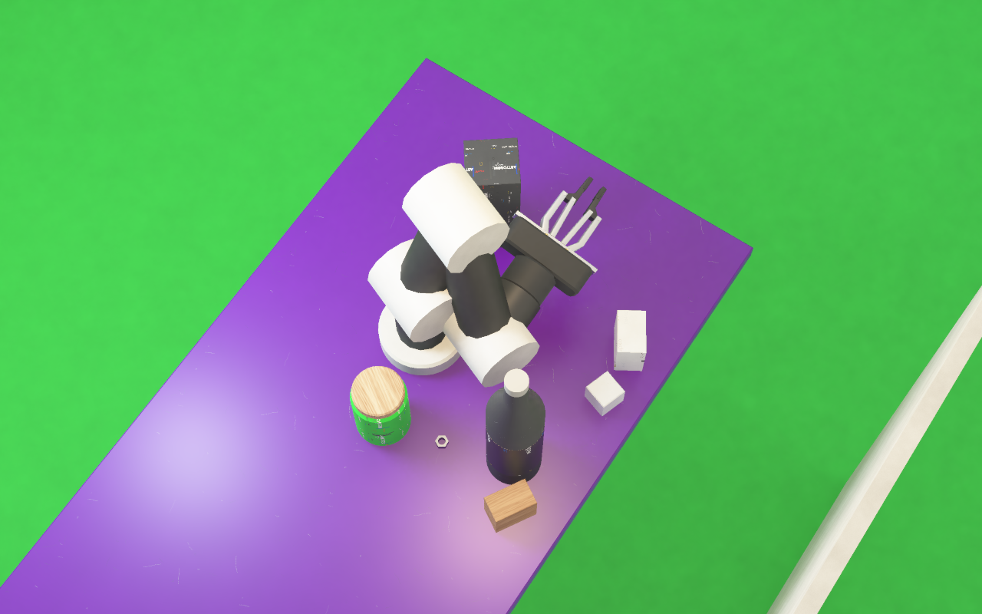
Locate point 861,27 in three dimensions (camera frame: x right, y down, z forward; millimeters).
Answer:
(752, -567, 3218)

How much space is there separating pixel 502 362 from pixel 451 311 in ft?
0.311

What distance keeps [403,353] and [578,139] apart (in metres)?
1.039

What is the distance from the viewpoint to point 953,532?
9.189 feet

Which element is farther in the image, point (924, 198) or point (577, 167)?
point (924, 198)

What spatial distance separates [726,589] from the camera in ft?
9.060

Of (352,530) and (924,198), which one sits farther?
(924,198)

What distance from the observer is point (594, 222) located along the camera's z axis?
2.163m

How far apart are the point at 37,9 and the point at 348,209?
124.9 cm

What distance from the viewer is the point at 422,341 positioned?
2.175m

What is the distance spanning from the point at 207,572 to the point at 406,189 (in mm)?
628

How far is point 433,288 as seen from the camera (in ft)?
6.699

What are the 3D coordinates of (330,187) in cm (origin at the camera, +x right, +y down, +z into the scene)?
(-23.7, -17.6, 234.2)

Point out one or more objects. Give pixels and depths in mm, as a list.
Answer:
- block [510,505]: 2094 mm
- bottle [515,430]: 1976 mm

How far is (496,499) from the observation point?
2.097 metres

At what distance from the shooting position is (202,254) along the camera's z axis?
301.9cm

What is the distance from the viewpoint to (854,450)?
9.386 feet

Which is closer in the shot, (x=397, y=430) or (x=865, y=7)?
(x=397, y=430)
